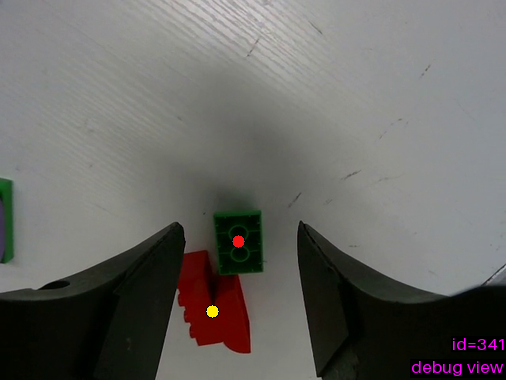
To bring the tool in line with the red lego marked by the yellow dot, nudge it left.
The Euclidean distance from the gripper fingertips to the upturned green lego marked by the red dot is 0.06 m.
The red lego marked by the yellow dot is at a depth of 0.22 m.
